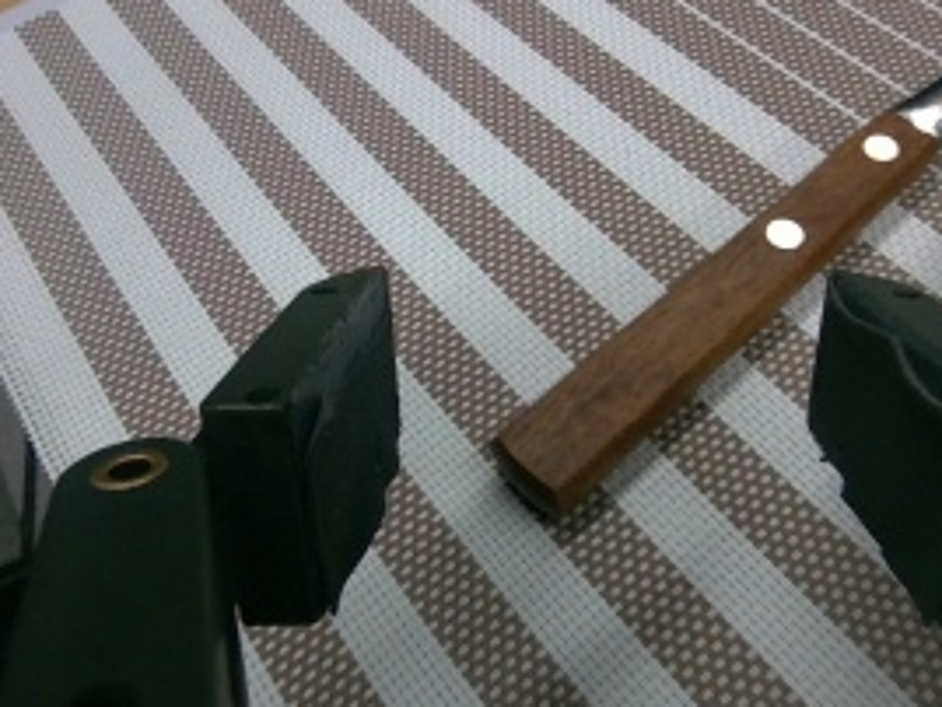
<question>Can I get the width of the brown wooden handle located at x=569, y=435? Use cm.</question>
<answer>1.4 cm.</answer>
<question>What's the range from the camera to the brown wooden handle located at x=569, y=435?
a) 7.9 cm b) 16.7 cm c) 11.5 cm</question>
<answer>c</answer>
